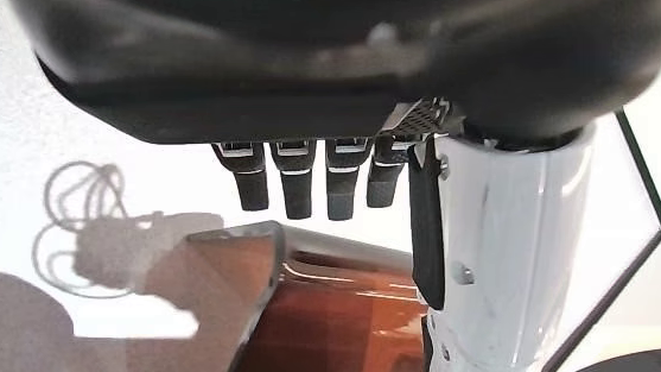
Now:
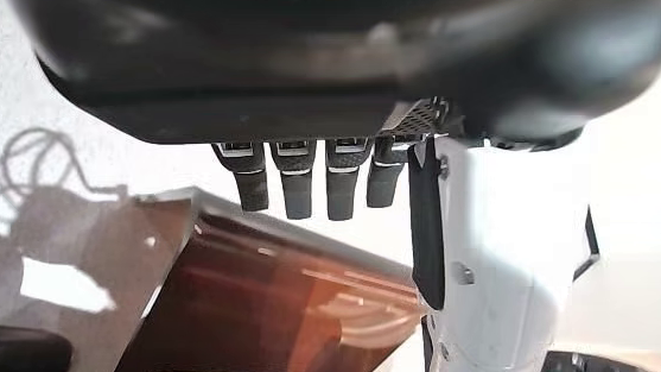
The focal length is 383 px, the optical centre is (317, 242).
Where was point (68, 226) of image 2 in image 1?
[124, 273]
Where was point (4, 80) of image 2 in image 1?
[45, 135]
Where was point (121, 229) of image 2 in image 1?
[176, 270]
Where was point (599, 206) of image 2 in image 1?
out of view
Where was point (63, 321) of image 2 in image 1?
out of view
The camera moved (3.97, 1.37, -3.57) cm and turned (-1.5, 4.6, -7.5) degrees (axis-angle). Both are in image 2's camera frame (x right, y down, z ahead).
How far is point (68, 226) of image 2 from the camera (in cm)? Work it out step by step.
Match in image 1: (124, 273)
Lens distortion: small
With the camera's turn undone = (124, 273) rotated by (1.5, -4.6, 7.5) degrees = (82, 235)
Parallax in x = 82 − 68 = 14 px
Pixels from centre = 82 − 317 = -235 px
Depth = (focal length × move right − pixels from centre × move ahead) / parallax = (383 × 3.97 − (-235) × (-3.57)) / 14 = (1520.51 − 838.95) / 14 = 681.56 / 14 = 48.7 cm
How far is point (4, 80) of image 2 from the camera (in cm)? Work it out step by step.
Match in image 1: (45, 135)
Lens distortion: small
With the camera's turn undone = (45, 135) rotated by (1.5, -4.6, 7.5) degrees = (12, 78)
Parallax in x = 12 − 4 = 8 px, too small to triangulate
Depth ≈ 46.6 cm
